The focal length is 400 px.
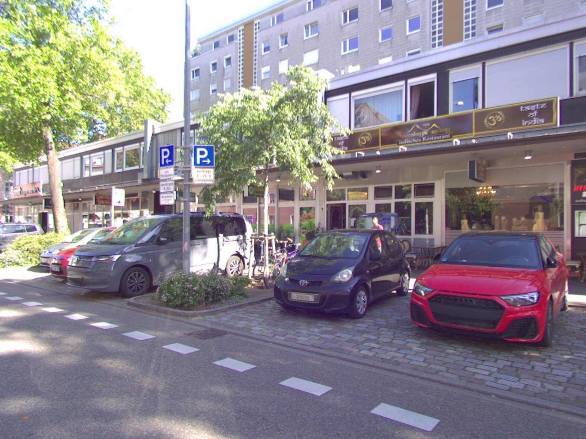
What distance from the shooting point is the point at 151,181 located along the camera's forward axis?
2373 centimetres

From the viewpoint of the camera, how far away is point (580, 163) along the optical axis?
11.3 metres

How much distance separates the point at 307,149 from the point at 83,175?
24976 mm

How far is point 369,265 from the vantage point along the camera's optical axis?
6.91 meters

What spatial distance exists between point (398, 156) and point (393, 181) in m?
2.36

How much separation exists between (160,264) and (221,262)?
197 cm

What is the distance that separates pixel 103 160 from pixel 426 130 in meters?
26.6

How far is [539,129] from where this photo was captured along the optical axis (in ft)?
38.7

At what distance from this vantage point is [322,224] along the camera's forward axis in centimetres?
1609

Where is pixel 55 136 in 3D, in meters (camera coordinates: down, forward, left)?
(-3.60, 17.45, 10.56)

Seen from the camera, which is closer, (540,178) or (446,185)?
(540,178)

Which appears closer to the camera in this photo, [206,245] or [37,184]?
[206,245]

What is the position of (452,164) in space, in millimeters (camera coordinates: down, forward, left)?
(-1750, 13307, -5226)

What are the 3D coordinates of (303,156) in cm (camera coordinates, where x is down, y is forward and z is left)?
(-157, 1032, -27)

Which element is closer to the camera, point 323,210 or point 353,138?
point 353,138

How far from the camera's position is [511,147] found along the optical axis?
35.6ft

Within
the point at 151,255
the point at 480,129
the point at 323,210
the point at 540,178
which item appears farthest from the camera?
the point at 323,210

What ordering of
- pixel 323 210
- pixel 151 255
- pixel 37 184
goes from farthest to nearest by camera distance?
pixel 37 184
pixel 323 210
pixel 151 255

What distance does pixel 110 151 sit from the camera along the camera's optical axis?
87.8 feet

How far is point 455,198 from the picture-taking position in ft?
44.0

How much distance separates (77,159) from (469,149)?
28.1 meters

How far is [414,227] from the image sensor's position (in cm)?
1404

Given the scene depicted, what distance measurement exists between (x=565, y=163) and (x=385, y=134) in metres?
5.01
